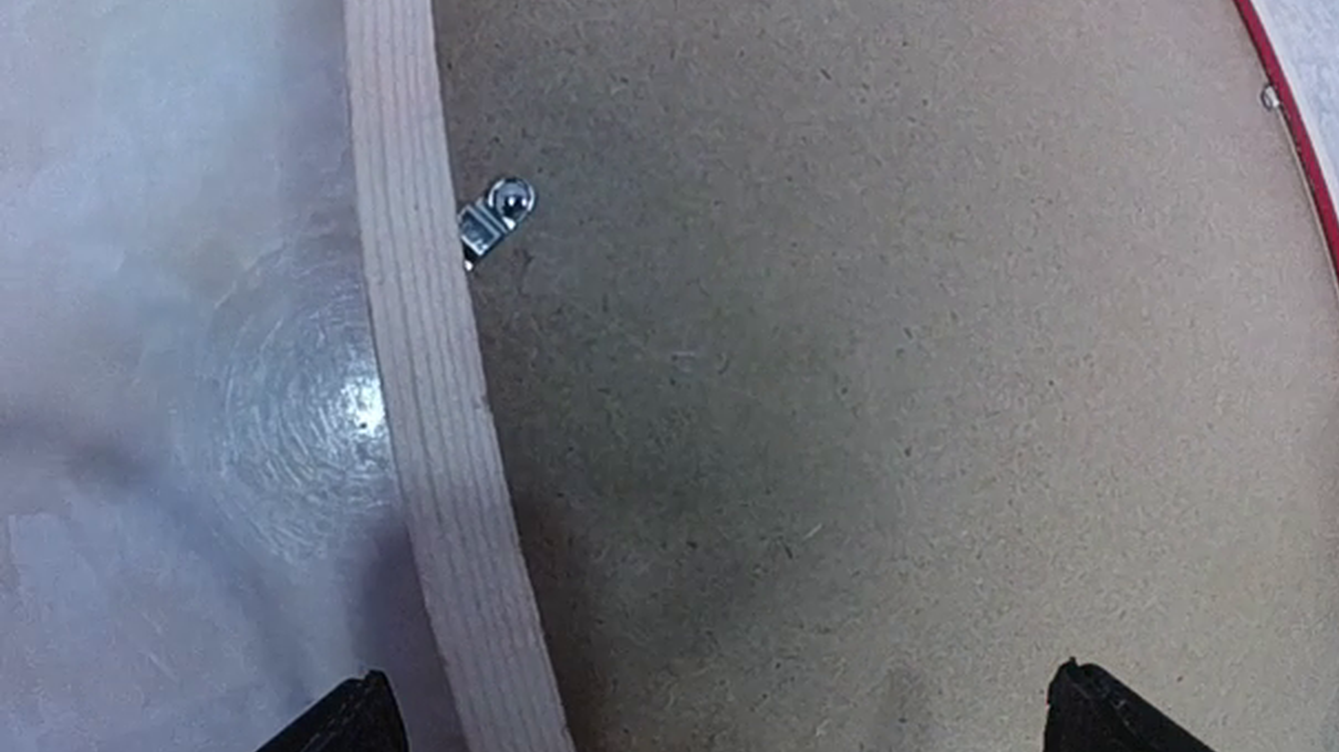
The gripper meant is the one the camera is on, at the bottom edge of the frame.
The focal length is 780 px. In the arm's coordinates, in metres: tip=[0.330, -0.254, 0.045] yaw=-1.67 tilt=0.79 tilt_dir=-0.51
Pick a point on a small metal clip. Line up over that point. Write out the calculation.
Small metal clip: at (490, 217)
Spot straight below the gripper: (655, 691)
Gap right in the image ≈ -0.029 m
Gap up in the image ≈ 0.078 m
Image right, in the arm's axes = (cos(yaw), sin(yaw)) = (cos(-1.67), sin(-1.67)) = (-0.099, -0.995)
Image up, in the arm's axes = (-sin(yaw), cos(yaw)) = (0.995, -0.099)
Move = gap right · image right + gap up · image up = -0.029 · (-0.099, -0.995) + 0.078 · (0.995, -0.099) = (0.080, 0.021) m
New position = tip + move = (0.330, -0.254) + (0.080, 0.021) = (0.410, -0.233) m
Length of the move = √(0.080² + 0.021²) = 0.083 m
Lined up to begin with (within 0.02 m)? 0.083 ≥ 0.02, so no
